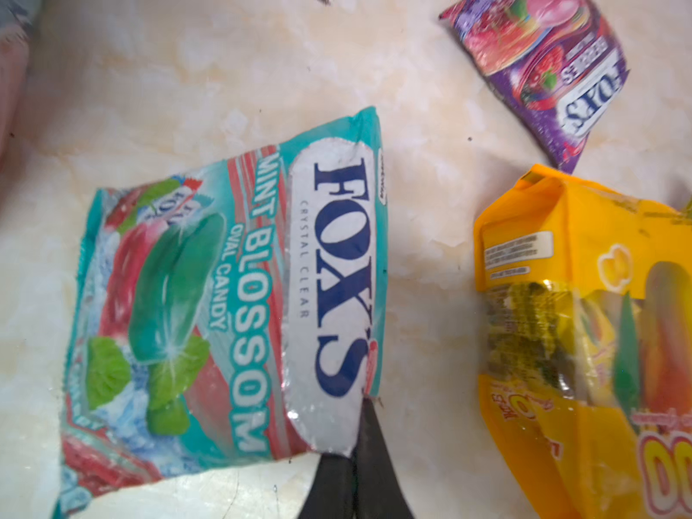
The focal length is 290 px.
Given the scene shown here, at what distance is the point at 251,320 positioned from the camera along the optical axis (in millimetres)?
88

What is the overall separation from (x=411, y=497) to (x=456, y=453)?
0.034m

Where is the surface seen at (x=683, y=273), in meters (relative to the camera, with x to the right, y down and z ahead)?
(0.196, 0.008, 0.164)

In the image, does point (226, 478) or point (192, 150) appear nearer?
point (226, 478)

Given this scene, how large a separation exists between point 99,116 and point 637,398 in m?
0.310

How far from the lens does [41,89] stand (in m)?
0.159

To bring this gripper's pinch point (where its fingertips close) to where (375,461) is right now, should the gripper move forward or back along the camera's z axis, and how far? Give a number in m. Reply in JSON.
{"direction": "back", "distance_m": 0.028}

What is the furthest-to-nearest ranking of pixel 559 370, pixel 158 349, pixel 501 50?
pixel 501 50, pixel 559 370, pixel 158 349

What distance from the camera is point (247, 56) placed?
18.9 cm

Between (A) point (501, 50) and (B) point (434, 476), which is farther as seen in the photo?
(A) point (501, 50)

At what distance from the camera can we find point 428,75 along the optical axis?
21.9 cm

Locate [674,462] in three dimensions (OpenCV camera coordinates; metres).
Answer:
(0.148, 0.085, 0.132)

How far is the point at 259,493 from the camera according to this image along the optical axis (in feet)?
0.497

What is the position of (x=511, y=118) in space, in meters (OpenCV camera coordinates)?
(0.137, -0.109, 0.231)

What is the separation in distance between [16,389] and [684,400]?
1.037 feet

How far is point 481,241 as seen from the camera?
7.77 inches

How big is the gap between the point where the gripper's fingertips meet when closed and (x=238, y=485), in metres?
0.096

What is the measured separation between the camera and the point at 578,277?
138 mm

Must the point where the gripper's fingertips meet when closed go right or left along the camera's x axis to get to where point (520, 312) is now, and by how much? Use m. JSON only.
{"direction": "right", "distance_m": 0.093}

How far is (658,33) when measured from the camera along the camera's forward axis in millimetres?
300

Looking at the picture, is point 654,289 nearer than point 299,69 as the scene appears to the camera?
Yes

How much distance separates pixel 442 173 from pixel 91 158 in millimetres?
213

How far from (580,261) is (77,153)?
0.868 feet

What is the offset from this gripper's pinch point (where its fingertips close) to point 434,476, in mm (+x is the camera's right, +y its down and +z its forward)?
(50, 70, 74)

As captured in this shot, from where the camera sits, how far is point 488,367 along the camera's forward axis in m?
0.179

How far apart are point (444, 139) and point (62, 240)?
238mm

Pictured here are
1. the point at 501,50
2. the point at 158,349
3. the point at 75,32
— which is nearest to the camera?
the point at 158,349
